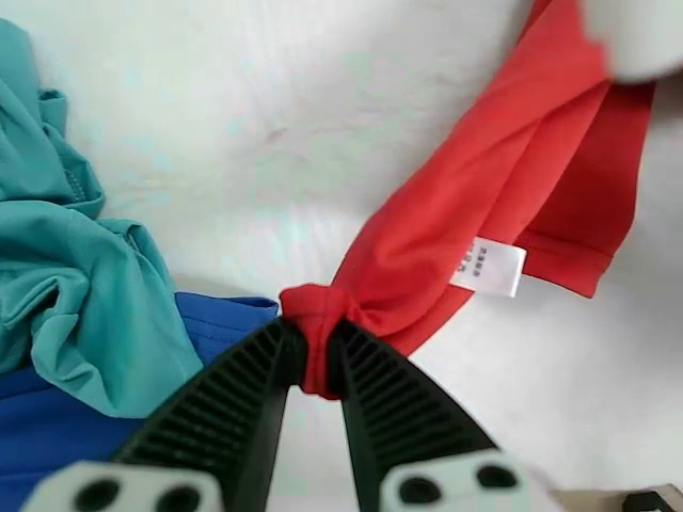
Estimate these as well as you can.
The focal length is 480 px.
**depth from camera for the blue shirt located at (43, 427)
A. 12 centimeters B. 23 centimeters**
B.

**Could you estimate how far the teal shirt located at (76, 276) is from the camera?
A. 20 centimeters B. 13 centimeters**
A.

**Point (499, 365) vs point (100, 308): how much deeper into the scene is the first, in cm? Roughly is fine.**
3 centimeters

